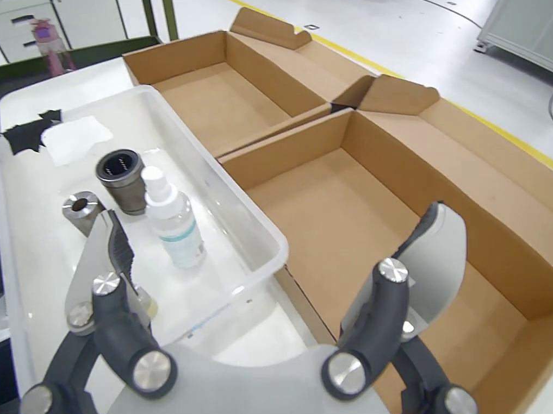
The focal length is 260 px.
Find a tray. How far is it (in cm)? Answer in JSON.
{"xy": [248, 211], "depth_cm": 22.8}
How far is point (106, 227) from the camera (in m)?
0.103
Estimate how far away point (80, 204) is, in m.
0.293
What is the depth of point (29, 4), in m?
1.334
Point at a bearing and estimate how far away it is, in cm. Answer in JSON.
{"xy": [120, 179], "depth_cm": 28.3}
